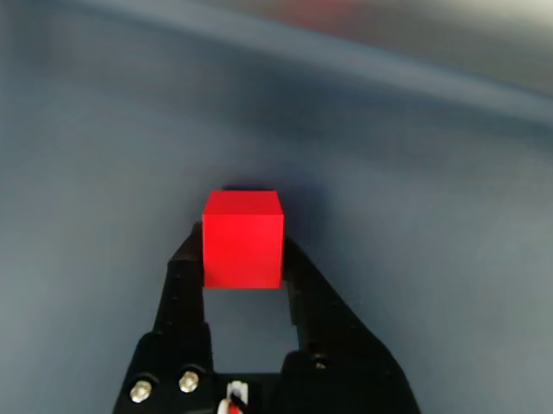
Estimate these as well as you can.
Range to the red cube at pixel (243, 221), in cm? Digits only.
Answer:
11.4
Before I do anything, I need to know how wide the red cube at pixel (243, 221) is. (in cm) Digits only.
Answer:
2.9
